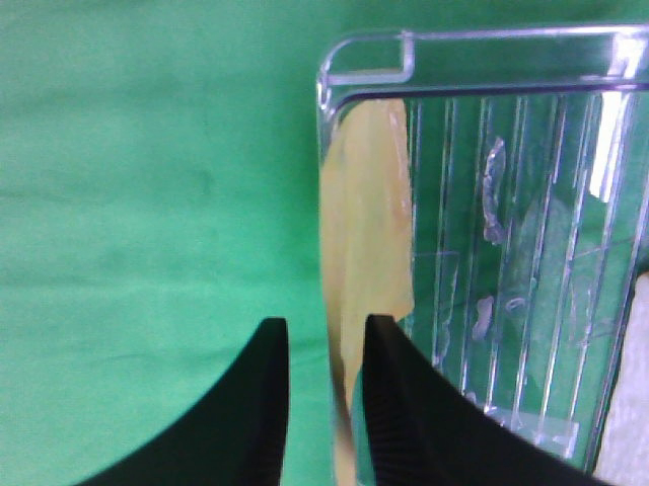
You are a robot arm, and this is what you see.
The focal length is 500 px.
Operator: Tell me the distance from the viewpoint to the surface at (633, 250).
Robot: Around 17.8 cm
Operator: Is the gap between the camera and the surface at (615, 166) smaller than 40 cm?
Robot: Yep
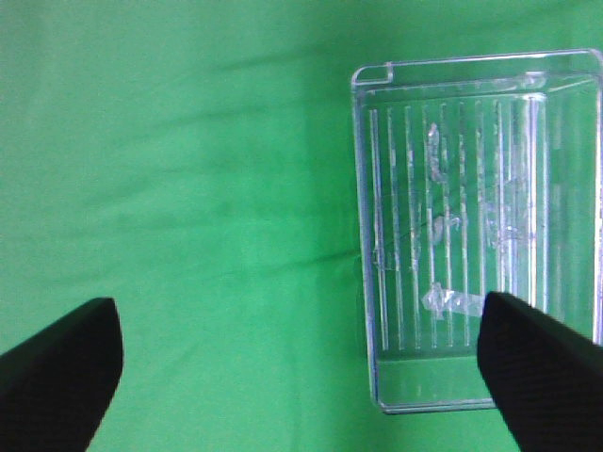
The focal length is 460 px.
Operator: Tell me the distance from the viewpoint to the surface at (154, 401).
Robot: Around 32.5 cm
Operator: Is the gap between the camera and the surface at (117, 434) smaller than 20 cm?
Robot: Nope
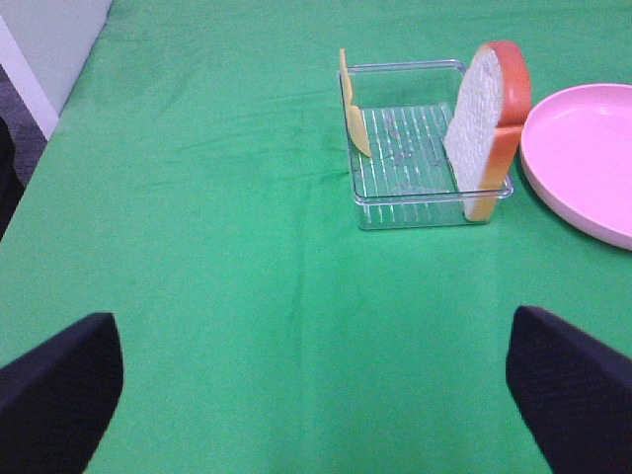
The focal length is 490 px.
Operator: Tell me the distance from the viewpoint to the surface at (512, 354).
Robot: Around 12.1 cm
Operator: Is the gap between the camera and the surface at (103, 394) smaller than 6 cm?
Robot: Nope
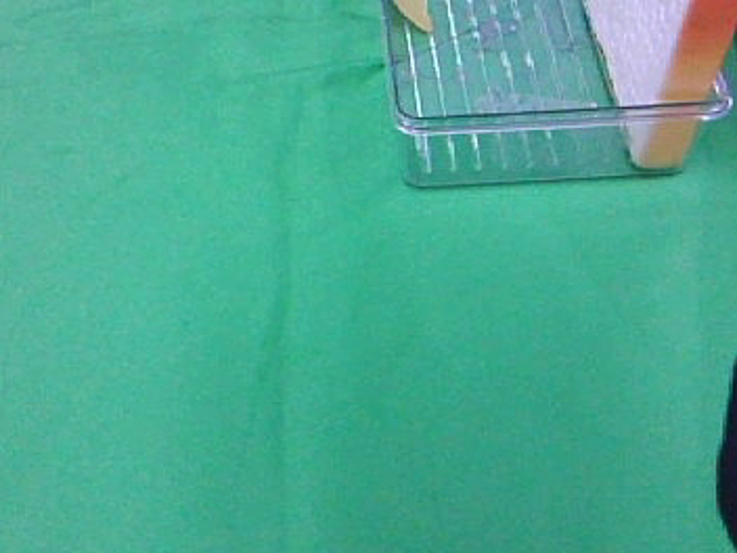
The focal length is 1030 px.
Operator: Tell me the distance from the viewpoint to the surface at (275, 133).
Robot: Around 46.3 cm
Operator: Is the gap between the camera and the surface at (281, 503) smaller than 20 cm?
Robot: Nope
